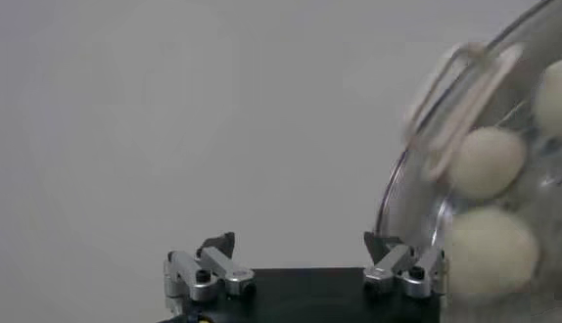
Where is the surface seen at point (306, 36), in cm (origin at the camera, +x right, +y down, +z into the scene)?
(4.6, -21.9, 56.3)

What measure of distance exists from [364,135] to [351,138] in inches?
0.92

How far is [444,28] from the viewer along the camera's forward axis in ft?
1.86

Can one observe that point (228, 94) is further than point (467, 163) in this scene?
Yes

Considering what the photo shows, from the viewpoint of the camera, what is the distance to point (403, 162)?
37.7 centimetres

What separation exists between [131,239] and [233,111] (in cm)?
29.3

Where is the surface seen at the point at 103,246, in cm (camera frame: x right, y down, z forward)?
(-31.9, 15.2, 57.6)

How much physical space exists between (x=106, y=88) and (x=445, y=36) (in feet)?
2.00

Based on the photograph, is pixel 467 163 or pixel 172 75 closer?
pixel 467 163

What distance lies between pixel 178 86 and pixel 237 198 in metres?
0.22

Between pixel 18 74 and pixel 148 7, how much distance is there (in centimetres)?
26.0

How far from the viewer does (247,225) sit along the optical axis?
57.7 cm

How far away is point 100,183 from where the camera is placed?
57.2 centimetres

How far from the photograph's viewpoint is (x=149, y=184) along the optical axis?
57.2 centimetres

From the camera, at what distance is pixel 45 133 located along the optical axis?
0.57 meters

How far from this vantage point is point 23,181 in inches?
22.43

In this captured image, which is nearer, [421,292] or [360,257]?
[421,292]

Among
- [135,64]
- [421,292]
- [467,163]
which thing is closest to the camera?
[421,292]

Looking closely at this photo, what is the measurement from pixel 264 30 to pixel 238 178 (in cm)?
26.3

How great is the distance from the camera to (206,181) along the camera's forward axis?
57.2 centimetres

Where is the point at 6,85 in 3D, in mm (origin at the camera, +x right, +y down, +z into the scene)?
(-486, -134, 566)

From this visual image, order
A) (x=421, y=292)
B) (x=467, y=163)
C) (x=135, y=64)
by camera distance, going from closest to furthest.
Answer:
(x=421, y=292) < (x=467, y=163) < (x=135, y=64)

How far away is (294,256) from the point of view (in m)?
0.58
